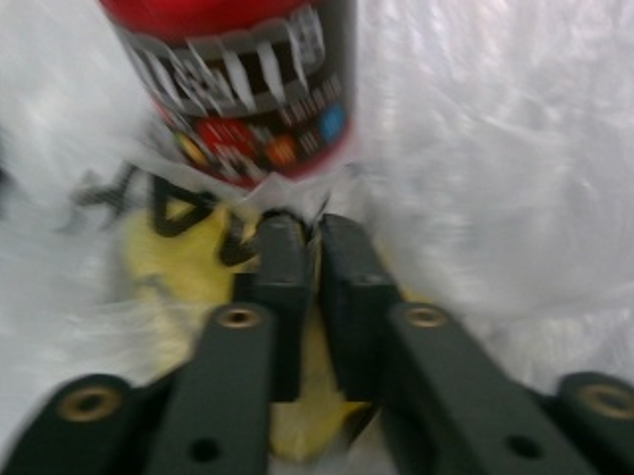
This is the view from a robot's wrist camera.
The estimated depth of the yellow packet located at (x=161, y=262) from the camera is 11.2 cm.
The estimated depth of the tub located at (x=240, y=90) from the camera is 10.1 cm.
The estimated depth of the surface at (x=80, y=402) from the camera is 5.4 cm.
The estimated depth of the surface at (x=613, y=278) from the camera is 12.7 cm.
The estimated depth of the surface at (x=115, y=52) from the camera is 18.2 cm.
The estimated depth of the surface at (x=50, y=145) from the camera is 15.6 cm.
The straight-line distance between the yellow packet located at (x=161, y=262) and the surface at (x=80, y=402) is 6.1 cm.
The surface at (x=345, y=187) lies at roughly 12.6 cm from the camera.
